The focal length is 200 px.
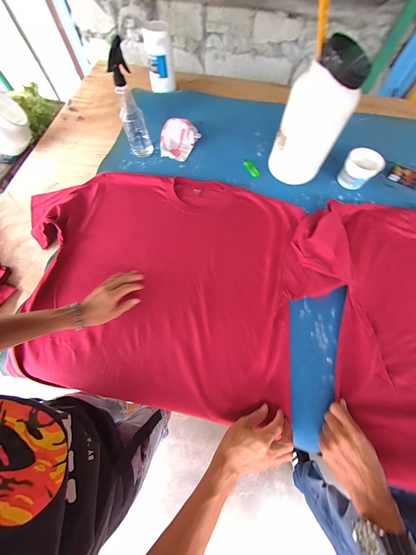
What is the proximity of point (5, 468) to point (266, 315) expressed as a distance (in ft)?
1.439

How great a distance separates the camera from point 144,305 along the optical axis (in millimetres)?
470

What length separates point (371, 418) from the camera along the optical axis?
0.386m

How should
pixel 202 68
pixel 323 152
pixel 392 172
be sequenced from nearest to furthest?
pixel 323 152 → pixel 392 172 → pixel 202 68

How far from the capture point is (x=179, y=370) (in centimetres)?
42.6

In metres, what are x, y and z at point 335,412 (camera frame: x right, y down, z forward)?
(0.240, 0.256, 0.365)

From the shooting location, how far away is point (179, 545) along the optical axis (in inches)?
10.32

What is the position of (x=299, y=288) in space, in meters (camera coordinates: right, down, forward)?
(0.228, 0.030, 0.488)

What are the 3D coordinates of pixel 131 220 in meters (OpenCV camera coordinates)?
(-0.226, -0.166, 0.589)

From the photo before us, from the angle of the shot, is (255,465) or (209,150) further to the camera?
(209,150)

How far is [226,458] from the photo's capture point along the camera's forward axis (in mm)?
328

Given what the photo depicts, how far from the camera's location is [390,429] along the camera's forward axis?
0.378 meters

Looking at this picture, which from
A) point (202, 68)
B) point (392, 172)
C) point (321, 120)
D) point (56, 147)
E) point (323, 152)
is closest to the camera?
point (321, 120)

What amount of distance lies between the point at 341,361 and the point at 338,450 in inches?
6.49

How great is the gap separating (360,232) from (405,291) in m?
0.182

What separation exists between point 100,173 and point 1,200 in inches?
13.40

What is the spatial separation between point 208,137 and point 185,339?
70.6 cm

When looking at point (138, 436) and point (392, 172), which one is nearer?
point (138, 436)

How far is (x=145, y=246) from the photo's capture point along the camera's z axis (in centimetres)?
55.9

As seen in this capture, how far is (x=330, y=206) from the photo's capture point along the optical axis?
518 millimetres

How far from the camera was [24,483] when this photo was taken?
7.62 inches

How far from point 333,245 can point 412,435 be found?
16.30 inches

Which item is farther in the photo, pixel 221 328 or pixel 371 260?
pixel 371 260
